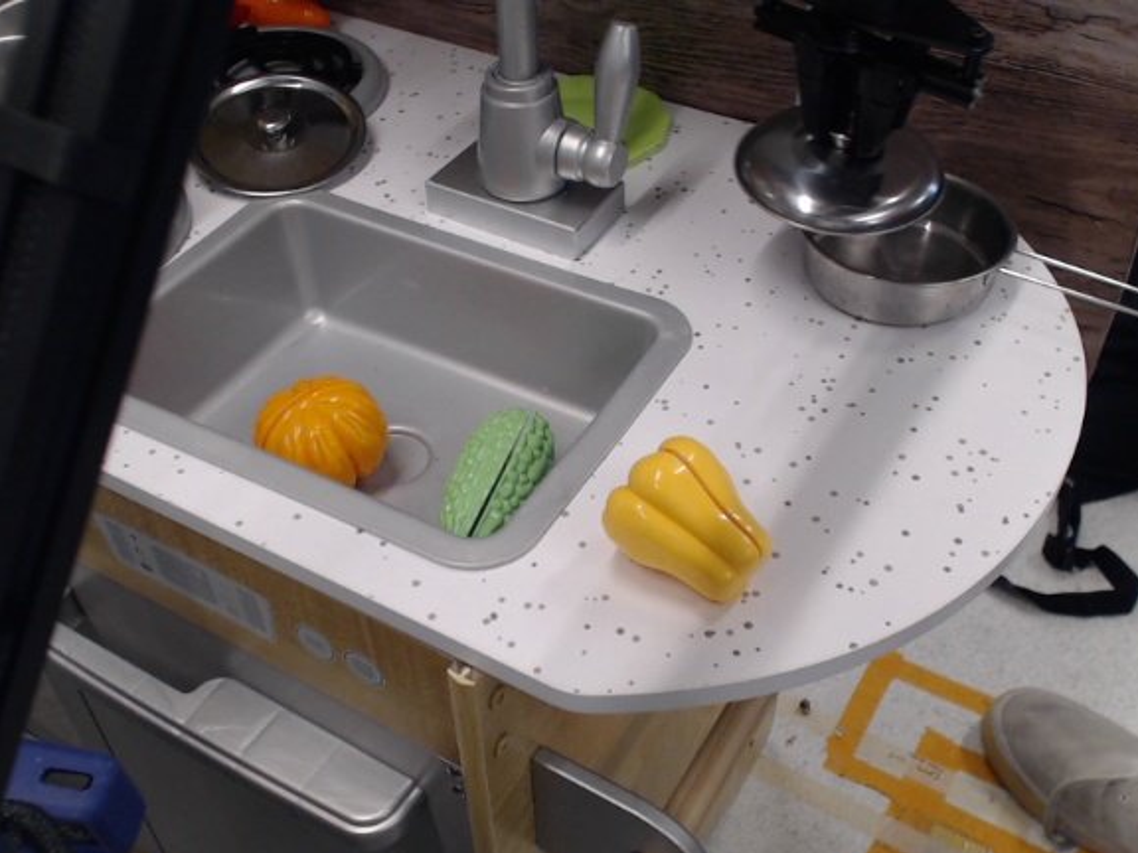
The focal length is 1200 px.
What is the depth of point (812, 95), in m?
0.51
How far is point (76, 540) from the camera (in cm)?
19.7
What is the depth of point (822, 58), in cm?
49.5
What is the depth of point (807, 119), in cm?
52.7
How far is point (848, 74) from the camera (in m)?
0.53
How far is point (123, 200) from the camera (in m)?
0.18
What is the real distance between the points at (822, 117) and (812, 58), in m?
0.03
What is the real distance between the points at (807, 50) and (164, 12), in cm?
37.4
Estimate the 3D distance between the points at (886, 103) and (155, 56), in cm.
37.8
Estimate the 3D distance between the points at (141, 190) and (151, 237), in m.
0.008
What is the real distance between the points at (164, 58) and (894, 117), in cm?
38.2
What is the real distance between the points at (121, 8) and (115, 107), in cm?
1.3
